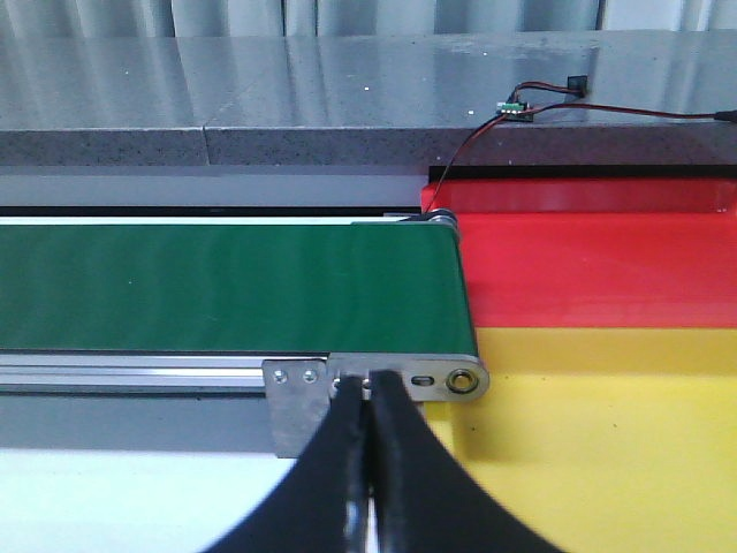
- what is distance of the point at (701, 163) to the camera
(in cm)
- 50.9 cm.
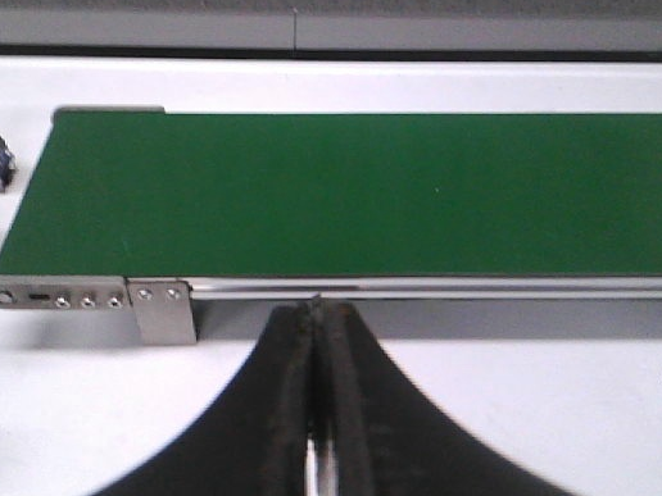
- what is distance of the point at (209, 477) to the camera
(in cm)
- 6.2 cm.
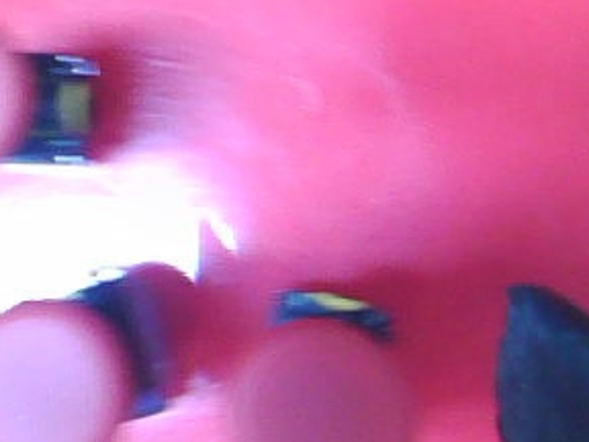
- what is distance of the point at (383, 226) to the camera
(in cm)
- 27.5 cm.
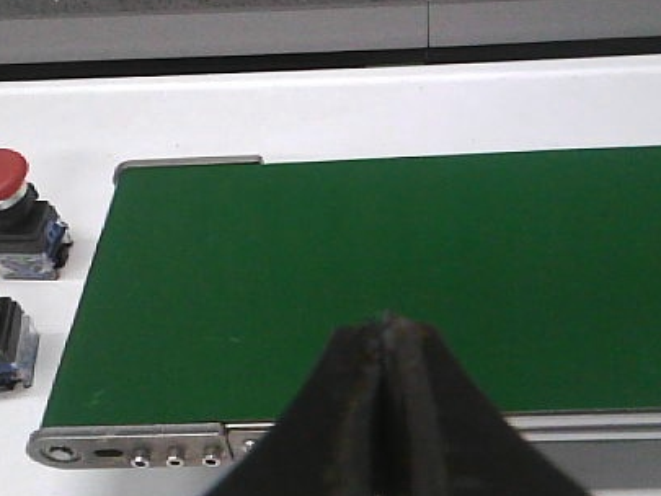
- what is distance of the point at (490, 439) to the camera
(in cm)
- 7.9 cm.
